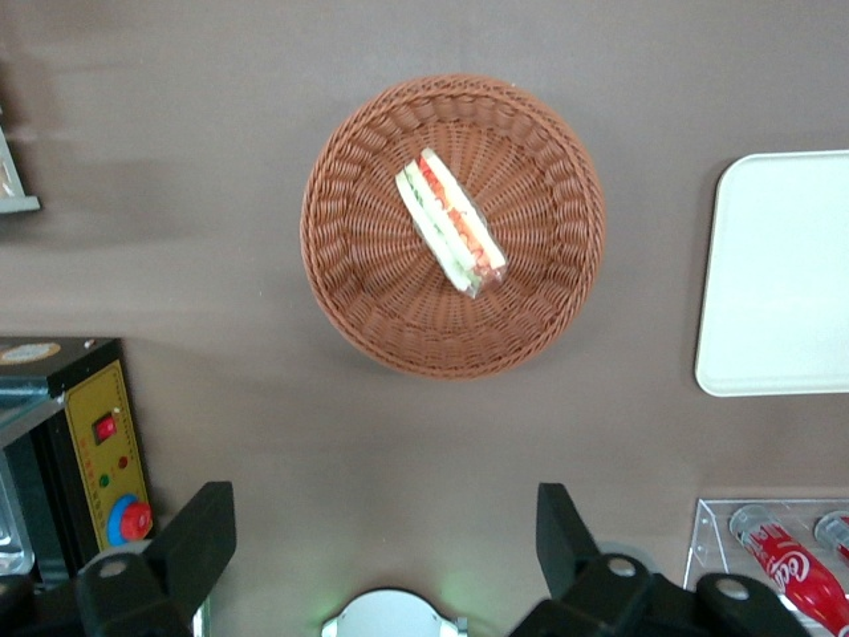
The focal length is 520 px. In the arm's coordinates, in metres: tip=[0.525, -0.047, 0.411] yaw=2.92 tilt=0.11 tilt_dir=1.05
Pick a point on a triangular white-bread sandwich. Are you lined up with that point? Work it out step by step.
Triangular white-bread sandwich: pixel (446, 218)
Where the gripper would land: (426, 274)
Gap right in the picture ≈ 0.021 m
Gap up in the picture ≈ 0.063 m
Picture right, in the arm's axes = (cos(yaw), sin(yaw)) = (cos(2.92), sin(2.92)) = (-0.976, 0.220)
Picture up, in the arm's axes = (-sin(yaw), cos(yaw)) = (-0.220, -0.976)
Move = gap right · picture right + gap up · picture up = 0.021 · (-0.976, 0.220) + 0.063 · (-0.220, -0.976) = (-0.034, -0.057) m
Target = tip + move = (0.525, -0.047) + (-0.034, -0.057) = (0.491, -0.104) m
Distance to move = √((-0.034)² + (-0.057)²) = 0.066 m
Lined up (within 0.02 m)? 0.066 ≥ 0.02, so no
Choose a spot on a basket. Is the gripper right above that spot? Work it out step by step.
Basket: pixel (381, 288)
Where the gripper would land: (426, 274)
Gap right in the picture ≈ -0.049 m
Gap up in the picture ≈ -0.016 m
Picture right, in the arm's axes = (cos(yaw), sin(yaw)) = (cos(2.92), sin(2.92)) = (-0.976, 0.220)
Picture up, in the arm's axes = (-sin(yaw), cos(yaw)) = (-0.220, -0.976)
Move = gap right · picture right + gap up · picture up = -0.049 · (-0.976, 0.220) + (-0.016) · (-0.220, -0.976) = (0.051, 0.005) m
Target = tip + move = (0.525, -0.047) + (0.051, 0.005) = (0.576, -0.042) m
Distance to move = √(0.051² + 0.005²) = 0.051 m
Lined up (within 0.02 m)? 0.051 ≥ 0.02, so no
